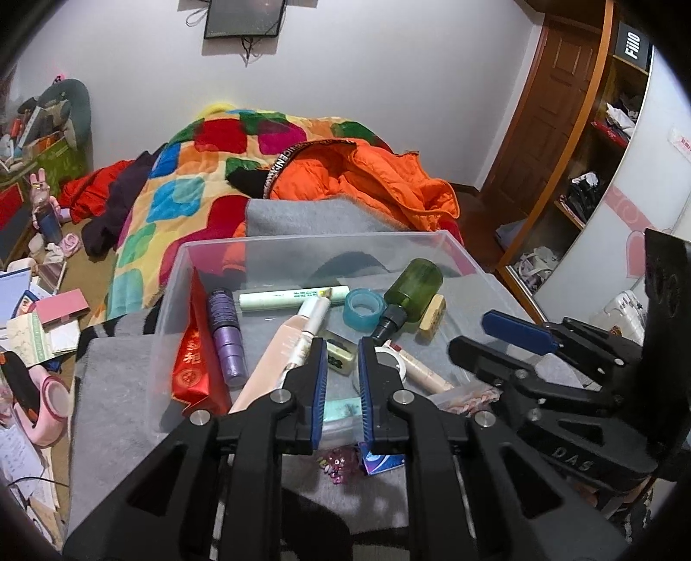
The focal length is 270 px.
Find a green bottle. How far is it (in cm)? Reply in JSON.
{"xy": [409, 297], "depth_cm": 23.3}
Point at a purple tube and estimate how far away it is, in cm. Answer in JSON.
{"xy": [224, 324], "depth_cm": 19.9}
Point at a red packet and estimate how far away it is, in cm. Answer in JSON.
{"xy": [198, 378], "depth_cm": 13.0}
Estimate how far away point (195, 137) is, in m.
0.557
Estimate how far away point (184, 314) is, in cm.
16.5
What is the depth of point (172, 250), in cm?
38.0
